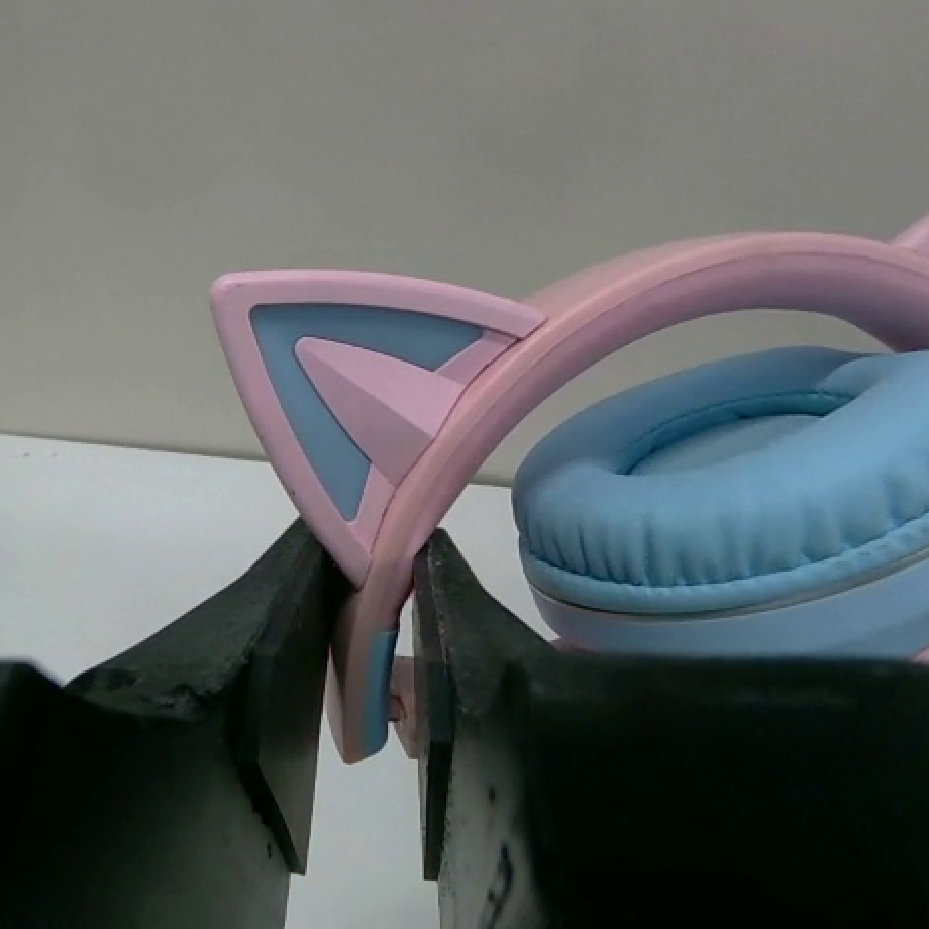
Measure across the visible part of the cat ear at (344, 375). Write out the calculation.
Real span ≈ 3.9 cm
Opposite edges: (215, 284), (433, 437)
Span in pixels = √((433 - 215)² + (437 - 284)²) = 266 px
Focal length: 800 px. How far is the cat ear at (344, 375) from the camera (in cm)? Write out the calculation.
Depth = focal length × real span / span in pixels = 800 × 3.9 / 266 = 11.7 cm
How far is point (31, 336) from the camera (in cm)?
67.2
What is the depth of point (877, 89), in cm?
53.2
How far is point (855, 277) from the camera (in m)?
0.133
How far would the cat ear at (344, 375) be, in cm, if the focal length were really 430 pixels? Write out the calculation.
Depth = focal length × real span / span in pixels = 430 × 3.9 / 266 = 6.3 cm
